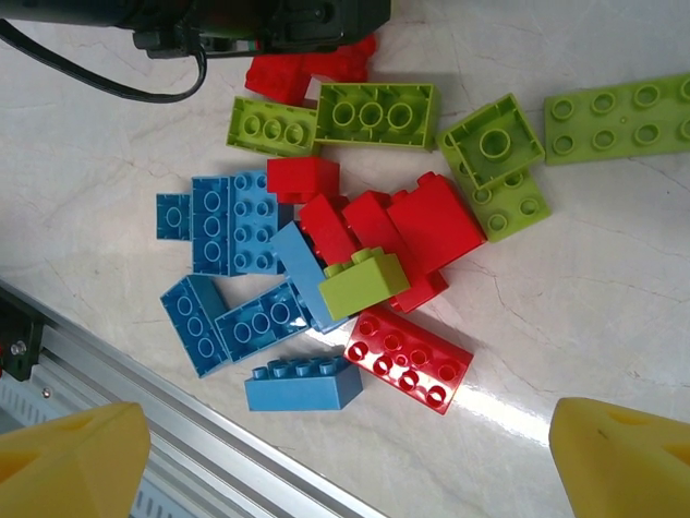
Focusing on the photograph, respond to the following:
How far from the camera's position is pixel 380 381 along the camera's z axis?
25.6cm

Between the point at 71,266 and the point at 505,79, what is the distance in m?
0.37

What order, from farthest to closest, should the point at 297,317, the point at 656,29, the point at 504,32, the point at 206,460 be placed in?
the point at 206,460
the point at 297,317
the point at 504,32
the point at 656,29

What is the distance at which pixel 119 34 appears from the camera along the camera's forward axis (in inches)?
12.93

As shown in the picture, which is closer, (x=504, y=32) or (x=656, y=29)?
(x=656, y=29)

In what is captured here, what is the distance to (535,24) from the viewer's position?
21.1 cm

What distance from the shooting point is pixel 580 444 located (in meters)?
0.08

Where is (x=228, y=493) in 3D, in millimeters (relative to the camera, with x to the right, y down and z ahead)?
(-86, 173, 312)

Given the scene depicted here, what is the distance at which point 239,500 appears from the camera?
30.8cm

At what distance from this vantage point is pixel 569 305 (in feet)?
0.70

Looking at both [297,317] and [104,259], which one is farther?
[104,259]

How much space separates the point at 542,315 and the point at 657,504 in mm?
163

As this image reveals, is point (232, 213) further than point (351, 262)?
Yes

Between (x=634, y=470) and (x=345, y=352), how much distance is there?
181mm

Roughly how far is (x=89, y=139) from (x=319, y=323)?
26.5 cm

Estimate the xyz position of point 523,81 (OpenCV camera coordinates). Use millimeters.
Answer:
(89, -89, 214)

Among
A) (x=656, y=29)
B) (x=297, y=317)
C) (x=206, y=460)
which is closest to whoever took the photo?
(x=656, y=29)

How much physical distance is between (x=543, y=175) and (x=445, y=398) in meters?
0.12

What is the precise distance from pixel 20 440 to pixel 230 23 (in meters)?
0.14

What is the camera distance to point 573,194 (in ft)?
0.68

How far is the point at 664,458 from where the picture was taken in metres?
0.06

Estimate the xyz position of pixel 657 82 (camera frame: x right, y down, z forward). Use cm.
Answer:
(13.4, -7.6, 18.4)

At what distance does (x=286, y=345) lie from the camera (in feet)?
0.93
